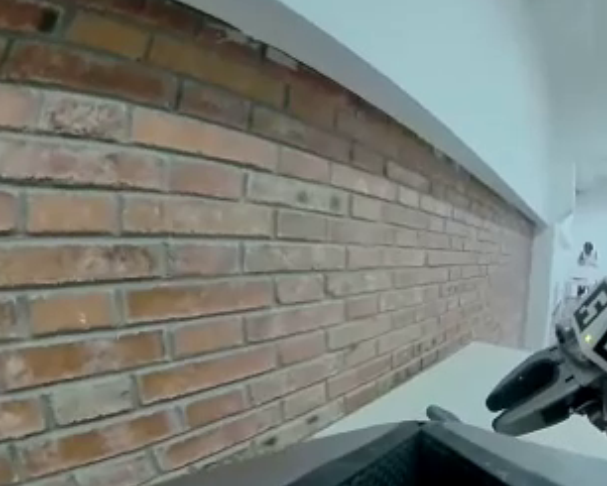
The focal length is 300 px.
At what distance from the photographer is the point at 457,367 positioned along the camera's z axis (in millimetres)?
746

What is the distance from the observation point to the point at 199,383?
1.485 feet

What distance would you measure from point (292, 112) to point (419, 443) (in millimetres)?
569

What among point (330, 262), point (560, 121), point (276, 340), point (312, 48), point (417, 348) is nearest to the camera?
point (312, 48)

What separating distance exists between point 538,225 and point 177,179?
2719 mm

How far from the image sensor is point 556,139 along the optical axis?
201.0cm

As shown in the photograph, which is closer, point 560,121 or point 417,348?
point 417,348

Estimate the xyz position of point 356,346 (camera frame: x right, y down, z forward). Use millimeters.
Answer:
(115, 243, 679)

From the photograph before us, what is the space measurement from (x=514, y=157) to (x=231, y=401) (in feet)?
4.615

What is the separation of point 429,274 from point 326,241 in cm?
45.8

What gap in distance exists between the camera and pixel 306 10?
39.0 cm

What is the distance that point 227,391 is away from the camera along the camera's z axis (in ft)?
1.573

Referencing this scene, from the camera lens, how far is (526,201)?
4.379ft

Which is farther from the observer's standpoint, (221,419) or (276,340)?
(276,340)

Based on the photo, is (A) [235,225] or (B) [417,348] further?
(B) [417,348]

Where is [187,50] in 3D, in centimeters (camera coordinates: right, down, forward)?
(-18.7, -28.3, 43.6)

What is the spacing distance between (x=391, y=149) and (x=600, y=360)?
687 mm

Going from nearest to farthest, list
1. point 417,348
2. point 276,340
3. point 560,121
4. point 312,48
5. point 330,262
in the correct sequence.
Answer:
1. point 312,48
2. point 276,340
3. point 330,262
4. point 417,348
5. point 560,121

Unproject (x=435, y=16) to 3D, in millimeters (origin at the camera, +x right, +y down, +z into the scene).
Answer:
(276, -575, 617)

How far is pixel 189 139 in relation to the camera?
0.451 metres

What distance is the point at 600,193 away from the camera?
3583 millimetres

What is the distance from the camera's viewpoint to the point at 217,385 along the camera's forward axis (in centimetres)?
47.0

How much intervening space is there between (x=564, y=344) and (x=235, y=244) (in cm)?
47.5
